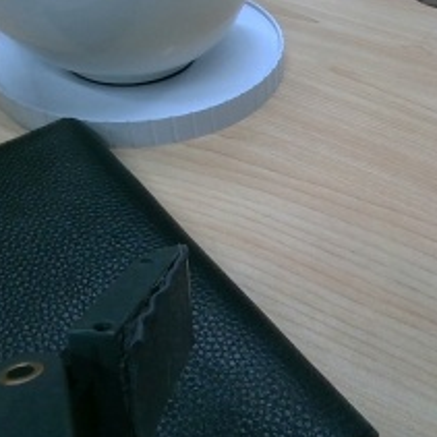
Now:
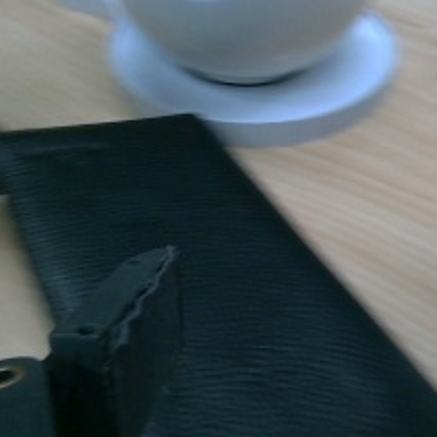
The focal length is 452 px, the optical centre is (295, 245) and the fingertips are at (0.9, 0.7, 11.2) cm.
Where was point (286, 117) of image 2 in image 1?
[173, 113]
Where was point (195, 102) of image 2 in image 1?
[78, 105]
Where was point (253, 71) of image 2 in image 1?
[136, 69]
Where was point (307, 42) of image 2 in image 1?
[189, 33]
